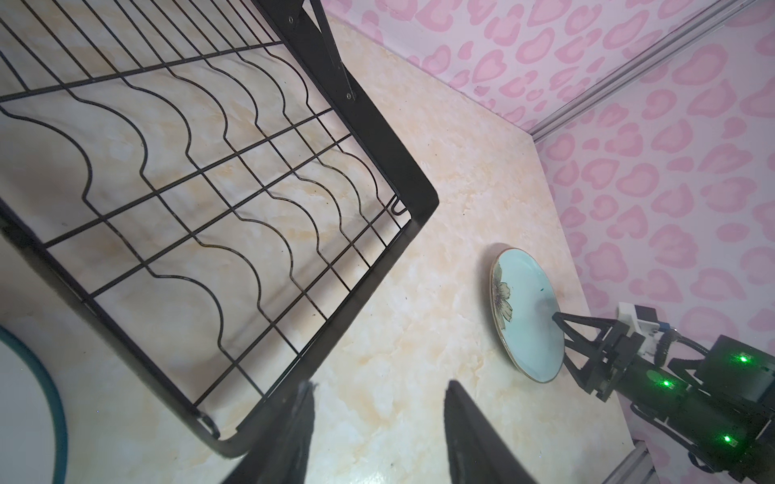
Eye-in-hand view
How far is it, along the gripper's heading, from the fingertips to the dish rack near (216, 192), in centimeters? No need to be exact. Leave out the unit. 17
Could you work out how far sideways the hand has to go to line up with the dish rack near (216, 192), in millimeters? left 137
